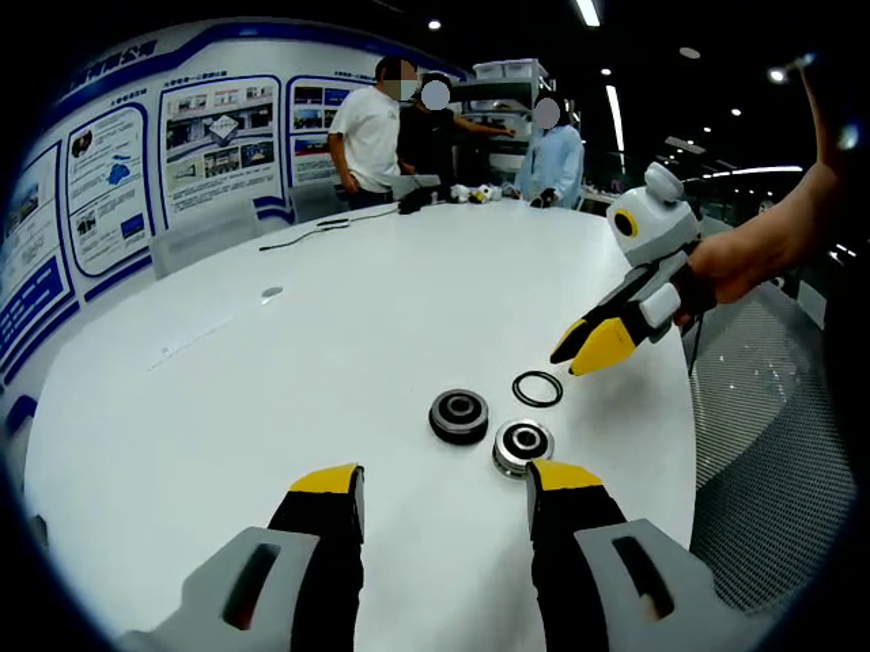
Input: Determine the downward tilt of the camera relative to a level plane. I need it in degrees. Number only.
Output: 32
